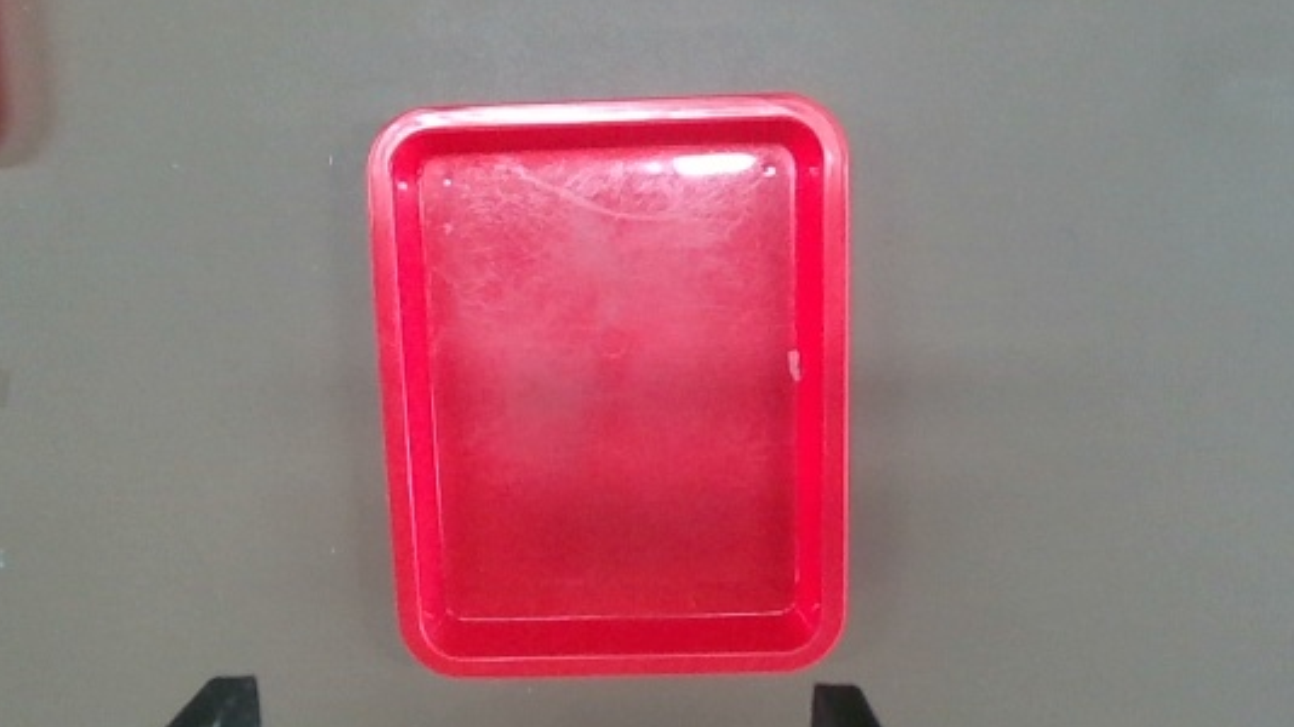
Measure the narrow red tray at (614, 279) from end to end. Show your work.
Real size ≈ 33.1 cm
Edge pixels: (606, 102), (620, 672)
Size in pixels = √((620 − 606)² + (672 − 102)²) = 570 px
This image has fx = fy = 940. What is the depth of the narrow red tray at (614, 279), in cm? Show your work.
Distance from the camera = focal length × real size / size in pixels = 940 × 33.1 / 570 = 54.6 cm
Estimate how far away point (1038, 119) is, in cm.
53.2
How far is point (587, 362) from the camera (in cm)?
56.1
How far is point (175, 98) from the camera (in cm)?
54.8
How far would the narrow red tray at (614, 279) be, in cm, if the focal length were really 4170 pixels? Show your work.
Distance from the camera = focal length × real size / size in pixels = 4170 × 33.1 / 570 = 242.2 cm
